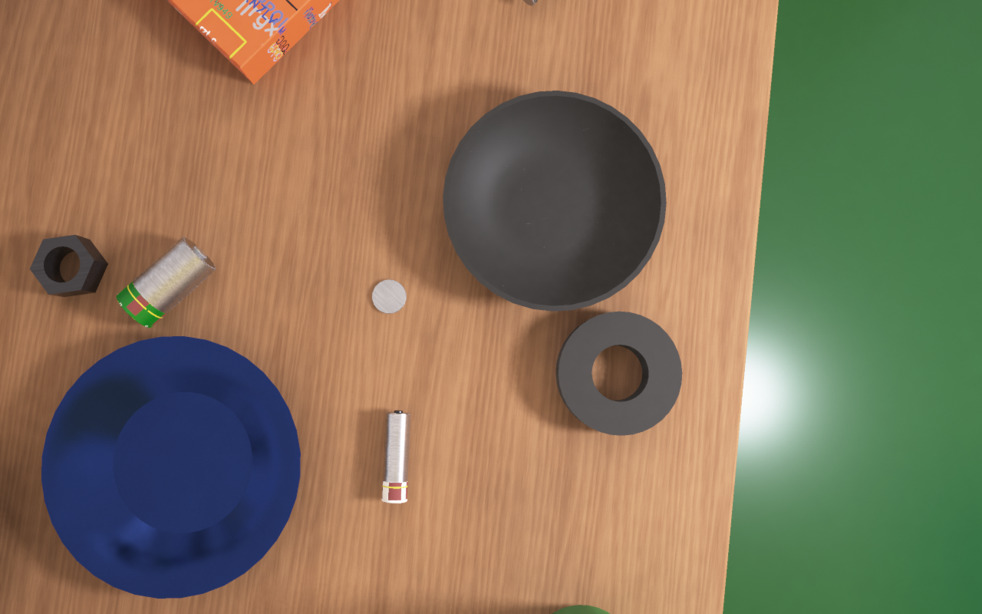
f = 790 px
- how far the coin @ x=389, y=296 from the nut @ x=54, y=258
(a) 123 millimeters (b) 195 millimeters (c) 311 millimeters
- (b) 195 millimeters
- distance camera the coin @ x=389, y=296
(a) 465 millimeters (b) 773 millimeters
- (a) 465 millimeters
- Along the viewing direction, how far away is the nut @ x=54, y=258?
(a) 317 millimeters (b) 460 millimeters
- (b) 460 millimeters
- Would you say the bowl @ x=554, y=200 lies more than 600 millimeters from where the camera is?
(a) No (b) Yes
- (a) No
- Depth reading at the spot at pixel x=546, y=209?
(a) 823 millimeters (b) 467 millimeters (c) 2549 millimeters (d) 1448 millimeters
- (b) 467 millimeters
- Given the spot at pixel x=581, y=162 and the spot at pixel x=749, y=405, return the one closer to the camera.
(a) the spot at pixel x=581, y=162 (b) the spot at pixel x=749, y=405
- (a) the spot at pixel x=581, y=162
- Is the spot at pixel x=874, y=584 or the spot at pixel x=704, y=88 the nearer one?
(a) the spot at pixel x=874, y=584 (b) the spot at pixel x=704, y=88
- (b) the spot at pixel x=704, y=88
